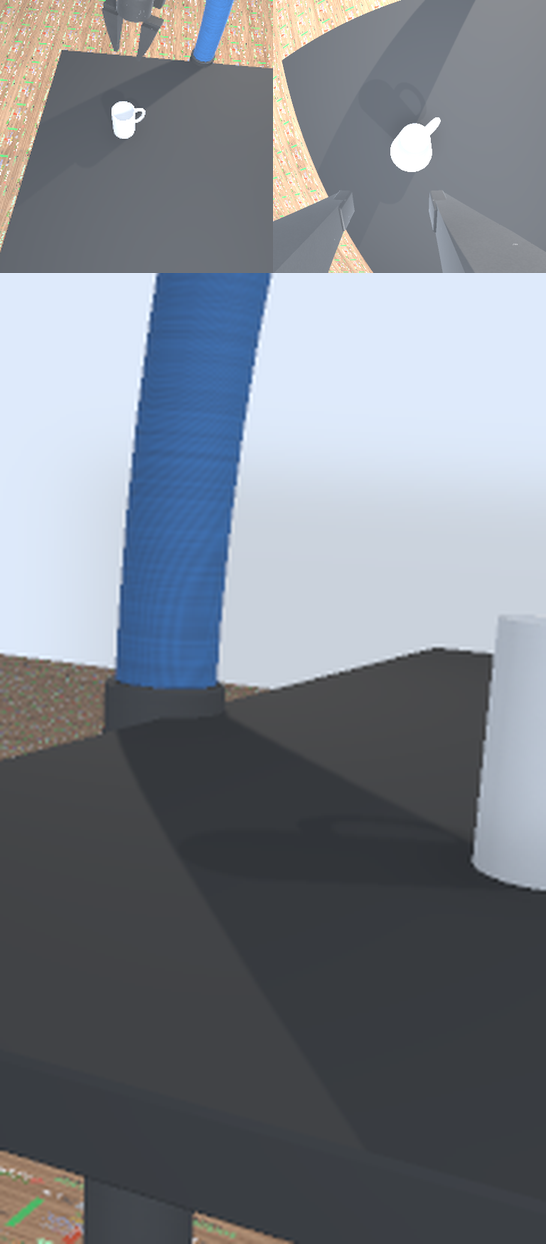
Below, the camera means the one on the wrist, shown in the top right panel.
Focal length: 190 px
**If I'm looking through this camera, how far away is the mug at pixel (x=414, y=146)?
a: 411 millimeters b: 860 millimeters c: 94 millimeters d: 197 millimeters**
a

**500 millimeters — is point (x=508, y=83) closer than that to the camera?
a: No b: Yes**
b

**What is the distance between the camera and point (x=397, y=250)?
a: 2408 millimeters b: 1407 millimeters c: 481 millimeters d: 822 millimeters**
c

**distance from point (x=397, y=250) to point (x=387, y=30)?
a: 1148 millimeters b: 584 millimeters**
b

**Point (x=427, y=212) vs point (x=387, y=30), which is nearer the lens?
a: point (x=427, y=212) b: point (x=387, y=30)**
b

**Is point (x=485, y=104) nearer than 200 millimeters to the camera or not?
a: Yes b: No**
b

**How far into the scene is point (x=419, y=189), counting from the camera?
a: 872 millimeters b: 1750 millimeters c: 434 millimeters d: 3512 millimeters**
c

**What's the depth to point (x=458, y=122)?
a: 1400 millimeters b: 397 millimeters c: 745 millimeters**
b

